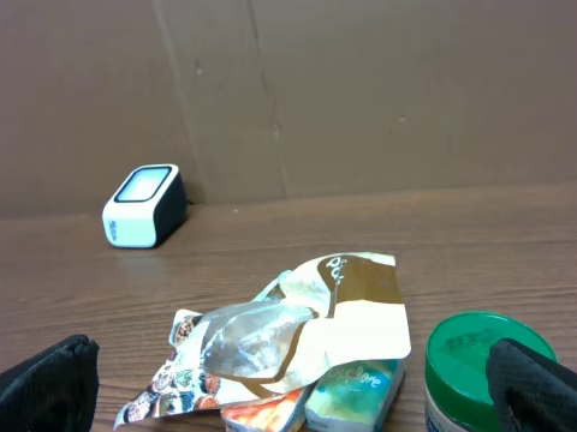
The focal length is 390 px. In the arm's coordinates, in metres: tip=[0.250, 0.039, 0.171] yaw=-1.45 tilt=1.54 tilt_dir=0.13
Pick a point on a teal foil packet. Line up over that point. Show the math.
Teal foil packet: at (355, 391)
Going straight down, the gripper lands: below the image
Offset right in the image ≈ 0.013 m
Offset up in the image ≈ 0.113 m
Image right, in the arm's axes = (cos(yaw), sin(yaw)) = (cos(-1.45), sin(-1.45)) = (0.121, -0.993)
Image up, in the arm's axes = (-sin(yaw), cos(yaw)) = (0.993, 0.121)
Move = offset right · image right + offset up · image up = 0.013 · (0.121, -0.993) + 0.113 · (0.993, 0.121) = (0.114, 0.001) m
New position = tip + move = (0.250, 0.039) + (0.114, 0.001) = (0.364, 0.040) m
Length of the move = √(0.114² + 0.001²) = 0.114 m
Lined up already (within 0.02 m)? 0.114 ≥ 0.02, so no
